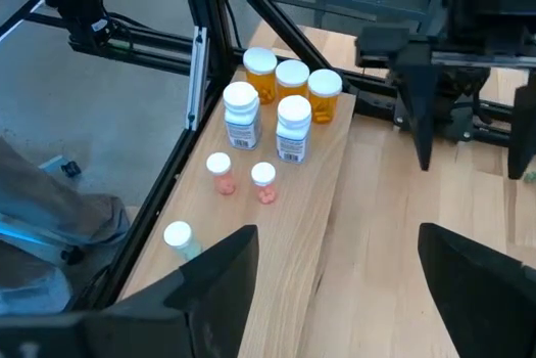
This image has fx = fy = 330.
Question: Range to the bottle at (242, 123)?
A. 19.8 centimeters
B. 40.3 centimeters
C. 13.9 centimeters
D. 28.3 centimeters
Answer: B. 40.3 centimeters

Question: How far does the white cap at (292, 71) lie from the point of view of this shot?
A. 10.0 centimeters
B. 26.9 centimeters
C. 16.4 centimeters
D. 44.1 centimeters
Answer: D. 44.1 centimeters

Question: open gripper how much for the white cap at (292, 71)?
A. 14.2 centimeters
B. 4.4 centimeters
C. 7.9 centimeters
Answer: B. 4.4 centimeters

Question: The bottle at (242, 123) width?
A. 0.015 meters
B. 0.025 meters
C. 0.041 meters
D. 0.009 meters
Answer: C. 0.041 meters

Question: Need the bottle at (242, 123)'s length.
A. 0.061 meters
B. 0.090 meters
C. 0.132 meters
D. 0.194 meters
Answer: B. 0.090 meters

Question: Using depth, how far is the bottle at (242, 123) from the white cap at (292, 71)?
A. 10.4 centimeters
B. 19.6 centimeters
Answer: A. 10.4 centimeters

